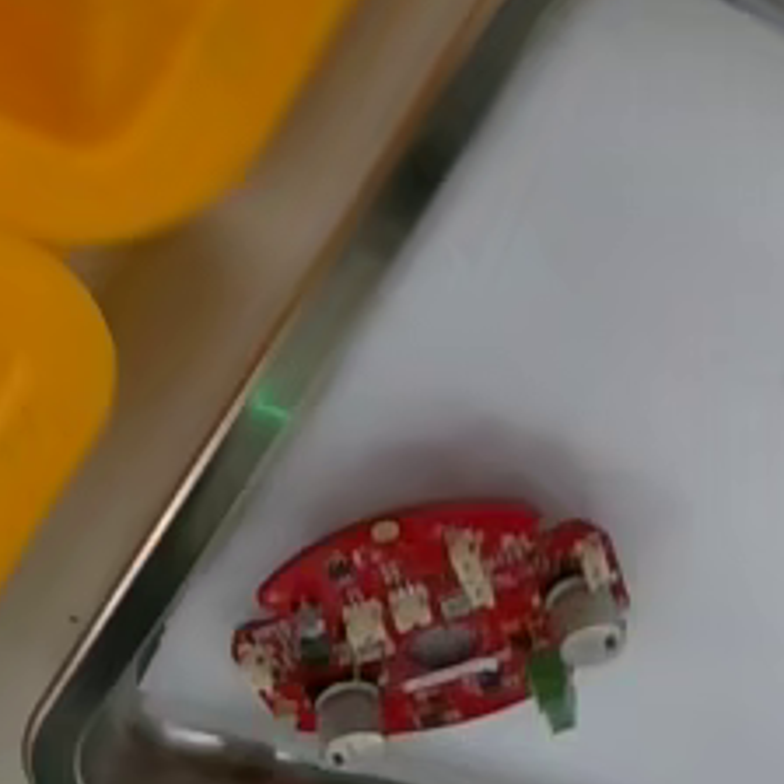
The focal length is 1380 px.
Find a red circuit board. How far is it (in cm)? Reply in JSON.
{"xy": [439, 617], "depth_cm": 32.0}
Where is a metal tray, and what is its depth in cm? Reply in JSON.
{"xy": [89, 750], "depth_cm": 30.7}
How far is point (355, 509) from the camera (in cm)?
31.3
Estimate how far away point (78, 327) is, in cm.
20.0
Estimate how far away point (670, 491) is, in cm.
33.0
